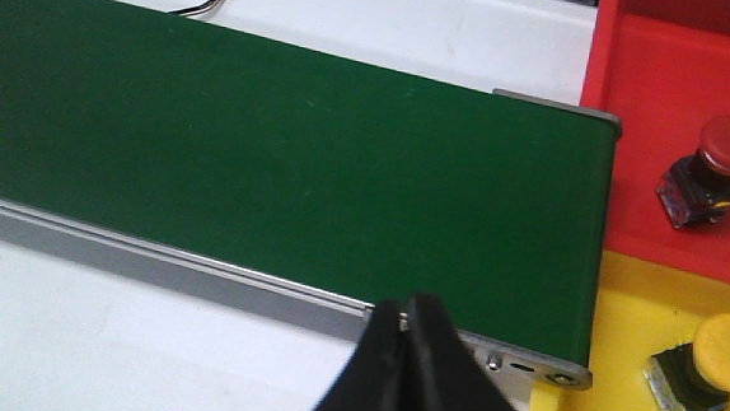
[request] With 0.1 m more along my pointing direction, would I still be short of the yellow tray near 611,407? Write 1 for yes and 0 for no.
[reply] 1
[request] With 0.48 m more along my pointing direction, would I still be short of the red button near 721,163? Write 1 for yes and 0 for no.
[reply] 0
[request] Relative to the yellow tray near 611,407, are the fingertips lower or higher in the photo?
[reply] Higher
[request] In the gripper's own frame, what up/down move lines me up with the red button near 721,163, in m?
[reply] Down: 0.045 m
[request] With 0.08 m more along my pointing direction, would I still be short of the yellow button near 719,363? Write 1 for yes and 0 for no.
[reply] 1
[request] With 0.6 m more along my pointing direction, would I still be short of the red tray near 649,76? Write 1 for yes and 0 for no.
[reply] 0
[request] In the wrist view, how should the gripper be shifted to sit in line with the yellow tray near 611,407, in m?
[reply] Right: 0.111 m, down: 0.171 m
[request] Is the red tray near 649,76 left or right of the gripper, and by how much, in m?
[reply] Right: 0.180 m
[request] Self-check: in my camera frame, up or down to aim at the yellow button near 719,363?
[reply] Down
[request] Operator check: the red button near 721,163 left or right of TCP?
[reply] Right
